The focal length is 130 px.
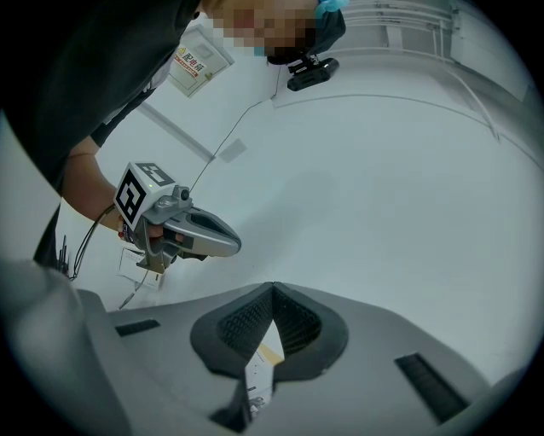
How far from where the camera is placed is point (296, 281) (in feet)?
1.36

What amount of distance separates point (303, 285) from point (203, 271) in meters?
0.57

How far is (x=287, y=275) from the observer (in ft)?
1.44

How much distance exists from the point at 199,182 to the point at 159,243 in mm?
828

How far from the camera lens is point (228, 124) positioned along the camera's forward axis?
2.661 feet

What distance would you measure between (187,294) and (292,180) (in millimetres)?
936

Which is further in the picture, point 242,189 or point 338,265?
point 242,189

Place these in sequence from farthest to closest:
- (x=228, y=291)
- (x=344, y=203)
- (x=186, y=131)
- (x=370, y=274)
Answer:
(x=186, y=131), (x=228, y=291), (x=344, y=203), (x=370, y=274)

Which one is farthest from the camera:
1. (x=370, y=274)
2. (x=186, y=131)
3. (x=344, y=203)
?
(x=186, y=131)

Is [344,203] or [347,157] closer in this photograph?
[344,203]

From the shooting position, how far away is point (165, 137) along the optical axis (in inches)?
22.67

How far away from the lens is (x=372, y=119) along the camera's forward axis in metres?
0.45

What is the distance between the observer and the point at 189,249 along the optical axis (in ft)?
0.52

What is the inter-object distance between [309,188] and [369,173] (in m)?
0.25

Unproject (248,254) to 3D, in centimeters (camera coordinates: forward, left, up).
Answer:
(55.3, 10.4, -16.3)

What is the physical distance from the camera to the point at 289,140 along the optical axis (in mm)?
682

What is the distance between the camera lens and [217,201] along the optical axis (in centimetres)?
81.5

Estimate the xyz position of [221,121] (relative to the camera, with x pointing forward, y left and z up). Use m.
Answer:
(0.766, 0.367, 0.695)

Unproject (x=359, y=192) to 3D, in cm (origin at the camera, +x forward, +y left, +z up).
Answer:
(40.6, -31.4, 9.2)

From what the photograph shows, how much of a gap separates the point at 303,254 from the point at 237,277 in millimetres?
316

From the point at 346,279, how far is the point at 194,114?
1149 millimetres

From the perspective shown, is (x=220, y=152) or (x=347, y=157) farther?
(x=220, y=152)

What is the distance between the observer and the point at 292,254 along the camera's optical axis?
0.46m
